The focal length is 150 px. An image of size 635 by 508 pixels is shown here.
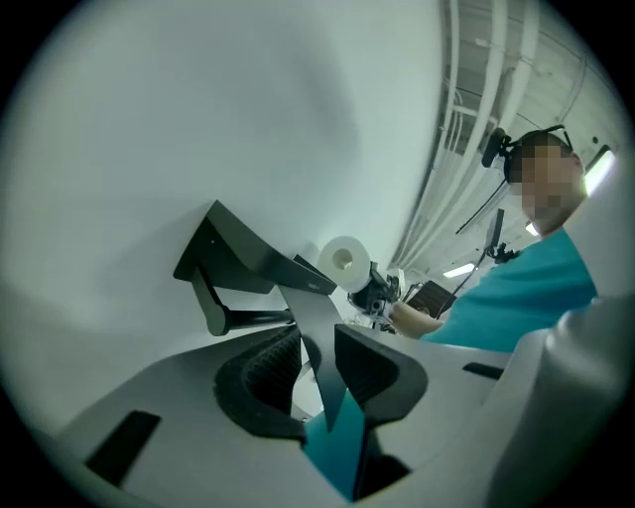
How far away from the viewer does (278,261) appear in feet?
0.354

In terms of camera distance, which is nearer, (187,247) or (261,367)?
(261,367)

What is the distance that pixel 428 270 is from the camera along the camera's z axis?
3494 mm

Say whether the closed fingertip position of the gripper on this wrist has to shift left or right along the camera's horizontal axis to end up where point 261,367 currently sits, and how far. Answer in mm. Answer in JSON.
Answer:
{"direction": "left", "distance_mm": 35}

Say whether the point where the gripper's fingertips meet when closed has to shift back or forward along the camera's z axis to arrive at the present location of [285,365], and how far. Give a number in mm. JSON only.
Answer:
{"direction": "back", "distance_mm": 34}

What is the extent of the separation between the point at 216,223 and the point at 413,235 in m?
2.833

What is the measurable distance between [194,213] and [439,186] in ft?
6.084

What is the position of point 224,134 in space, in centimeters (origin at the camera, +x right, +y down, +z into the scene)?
(-8.1, -10.5, 9.8)

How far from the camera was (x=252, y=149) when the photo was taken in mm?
126

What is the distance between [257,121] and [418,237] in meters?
2.730

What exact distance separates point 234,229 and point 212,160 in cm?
6.9

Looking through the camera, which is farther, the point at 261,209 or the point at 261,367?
the point at 261,209

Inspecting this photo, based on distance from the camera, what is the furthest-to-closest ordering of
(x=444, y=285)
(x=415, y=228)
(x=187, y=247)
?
1. (x=444, y=285)
2. (x=415, y=228)
3. (x=187, y=247)

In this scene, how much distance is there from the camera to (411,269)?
3.744m

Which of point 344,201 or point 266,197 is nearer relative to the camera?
point 266,197

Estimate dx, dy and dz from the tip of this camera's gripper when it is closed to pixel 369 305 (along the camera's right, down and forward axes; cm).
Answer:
(12.8, 8.0, 25.9)

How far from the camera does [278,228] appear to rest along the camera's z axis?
0.735 ft

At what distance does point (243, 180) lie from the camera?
0.139 meters

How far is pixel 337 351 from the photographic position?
0.091 m

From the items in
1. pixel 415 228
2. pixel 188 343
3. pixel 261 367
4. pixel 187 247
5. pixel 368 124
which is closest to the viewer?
pixel 261 367

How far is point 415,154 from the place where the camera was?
0.587 m

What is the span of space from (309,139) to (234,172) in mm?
109

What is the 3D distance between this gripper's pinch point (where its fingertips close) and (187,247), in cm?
15.2

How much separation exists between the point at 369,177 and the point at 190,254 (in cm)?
41.1

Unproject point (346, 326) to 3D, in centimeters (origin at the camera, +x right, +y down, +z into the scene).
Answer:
(1.9, 4.8, 9.2)

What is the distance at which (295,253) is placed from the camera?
0.297 m

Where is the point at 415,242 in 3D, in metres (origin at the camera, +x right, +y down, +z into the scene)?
(1.746, -0.205, 2.406)
